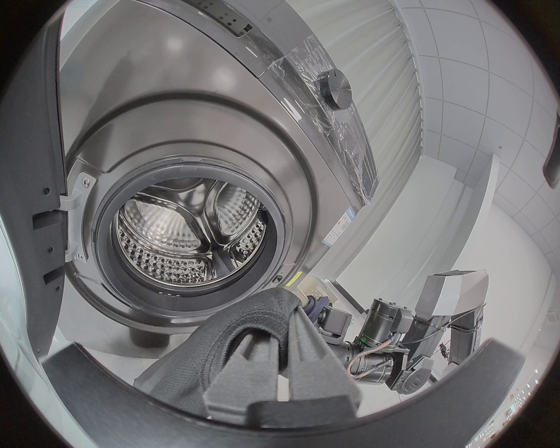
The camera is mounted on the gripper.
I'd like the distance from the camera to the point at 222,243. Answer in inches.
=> 22.9
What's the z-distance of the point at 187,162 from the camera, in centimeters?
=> 14.0
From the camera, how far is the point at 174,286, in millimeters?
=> 297
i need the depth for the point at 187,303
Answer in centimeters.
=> 28.3
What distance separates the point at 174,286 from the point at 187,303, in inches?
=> 2.1
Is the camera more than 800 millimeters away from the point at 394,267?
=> Yes.
